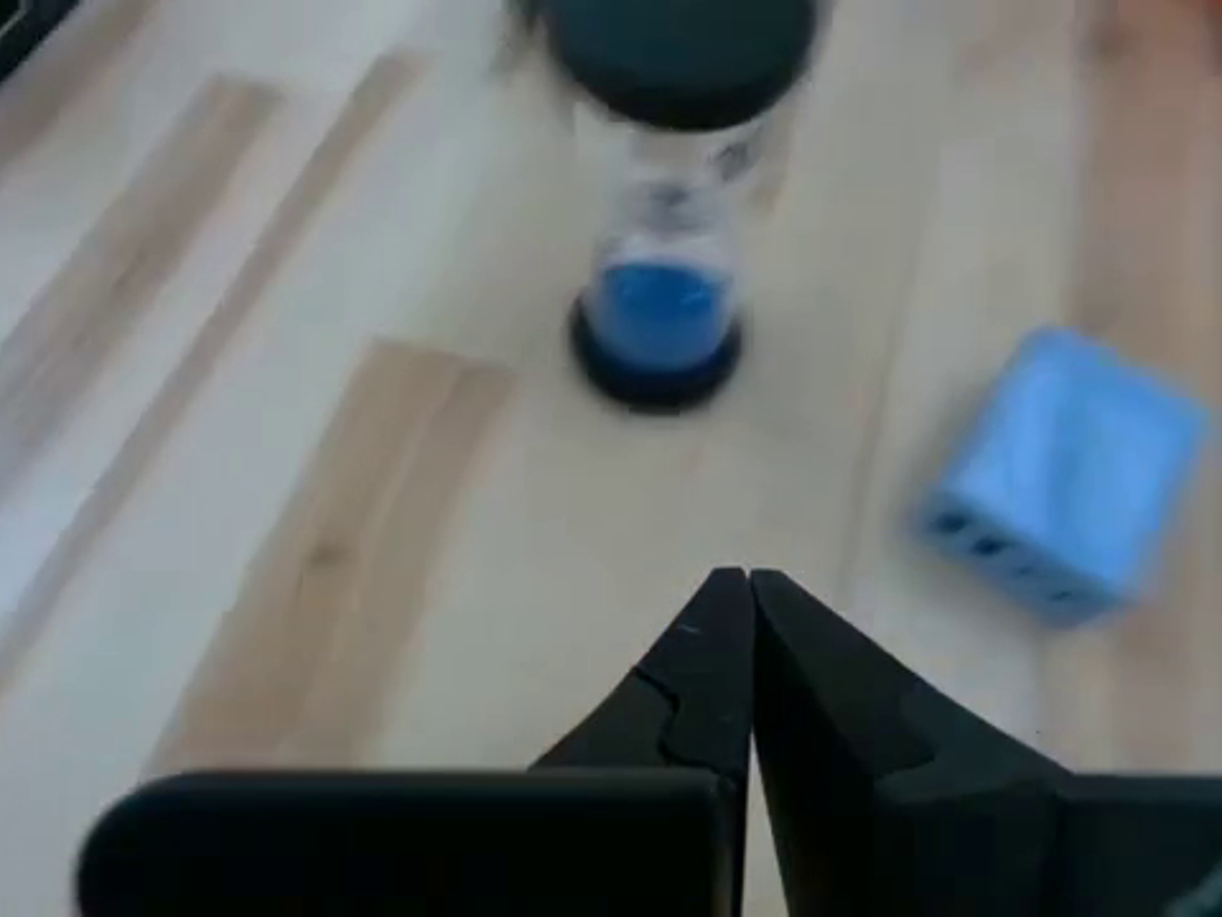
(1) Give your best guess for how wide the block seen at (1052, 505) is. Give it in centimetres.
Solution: About 4.5 cm.
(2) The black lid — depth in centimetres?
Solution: About 12.5 cm.
